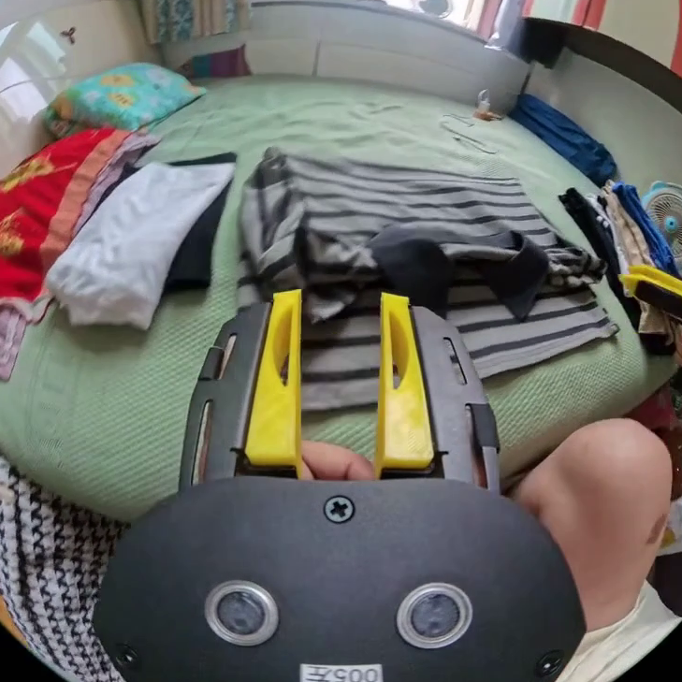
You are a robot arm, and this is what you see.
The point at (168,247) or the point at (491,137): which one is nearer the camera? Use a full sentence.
Between the point at (491,137) and the point at (168,247), the nearer to the camera turns out to be the point at (168,247).
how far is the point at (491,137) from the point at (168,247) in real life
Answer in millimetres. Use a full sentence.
The 3D distance between the point at (168,247) and the point at (491,137) comes to 1369 mm.
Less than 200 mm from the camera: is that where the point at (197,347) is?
No.
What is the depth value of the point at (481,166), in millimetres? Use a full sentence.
The depth of the point at (481,166) is 630 mm.
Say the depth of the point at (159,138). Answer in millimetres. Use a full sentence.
From where the picture was taken, the point at (159,138) is about 549 mm away.
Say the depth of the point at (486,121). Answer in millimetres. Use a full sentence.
Measured from the camera, the point at (486,121) is 1014 mm away.
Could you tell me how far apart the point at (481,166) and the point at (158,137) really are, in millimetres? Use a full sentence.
The 3D distance between the point at (481,166) and the point at (158,137) comes to 1052 mm.
